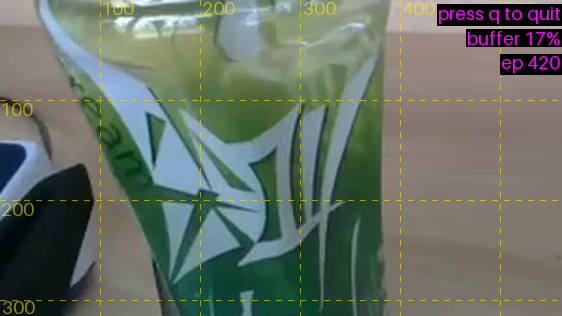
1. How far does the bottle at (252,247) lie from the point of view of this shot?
~120 mm
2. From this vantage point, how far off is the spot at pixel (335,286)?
~134 mm
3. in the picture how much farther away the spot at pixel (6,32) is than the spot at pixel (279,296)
~425 mm
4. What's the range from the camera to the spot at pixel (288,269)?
~125 mm
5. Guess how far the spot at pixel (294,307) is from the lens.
~131 mm
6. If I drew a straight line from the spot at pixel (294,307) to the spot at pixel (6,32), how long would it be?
~507 mm
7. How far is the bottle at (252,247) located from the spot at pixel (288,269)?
~10 mm
